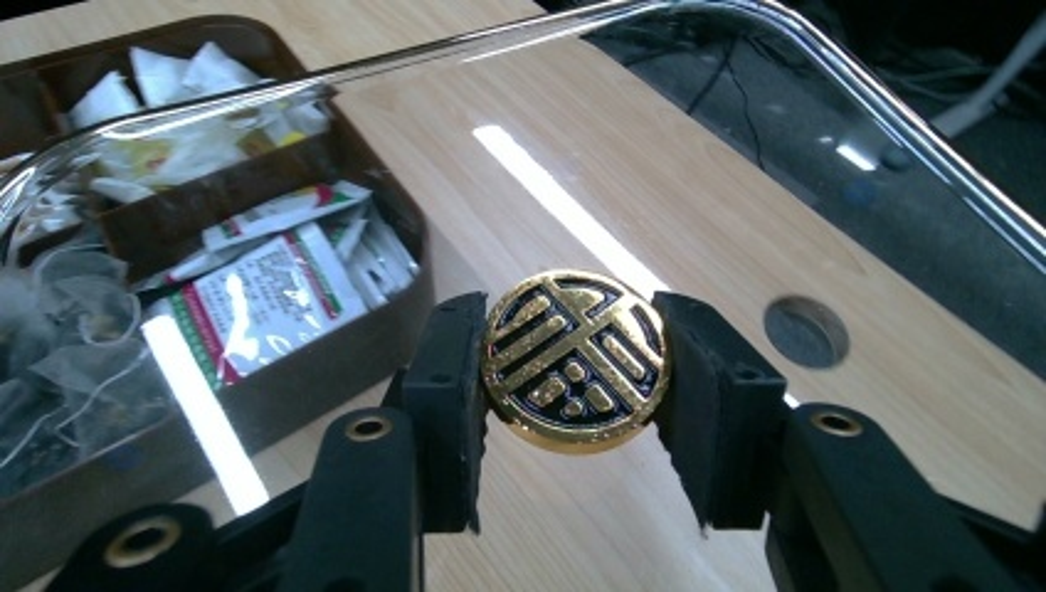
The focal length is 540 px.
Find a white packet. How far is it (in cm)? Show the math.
Pixel: (262, 304)
Edges: (190, 346), (339, 264)
Size in the image = sqrt((339 - 190)**2 + (346 - 264)**2) = 170 px
True size ~ 7.1 cm
Depth = focal length * true size / size in the image = 540 * 7.1 / 170 = 22.6 cm
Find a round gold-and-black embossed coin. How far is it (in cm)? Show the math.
Pixel: (576, 349)
Edges: (556, 450), (595, 274)
Size in the image = sqrt((595 - 556)**2 + (450 - 274)**2) = 180 px
True size ~ 3.2 cm
Depth = focal length * true size / size in the image = 540 * 3.2 / 180 = 9.6 cm
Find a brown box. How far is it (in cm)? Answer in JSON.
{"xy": [151, 467], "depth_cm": 20.9}
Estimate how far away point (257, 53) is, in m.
0.34
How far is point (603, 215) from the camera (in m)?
0.35
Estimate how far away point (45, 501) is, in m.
0.18
